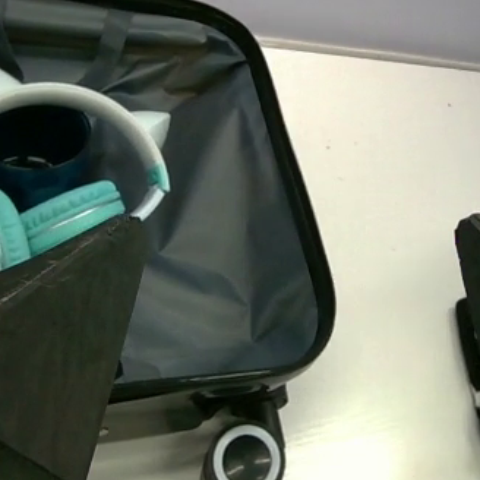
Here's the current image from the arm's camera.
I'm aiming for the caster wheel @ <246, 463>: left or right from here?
left
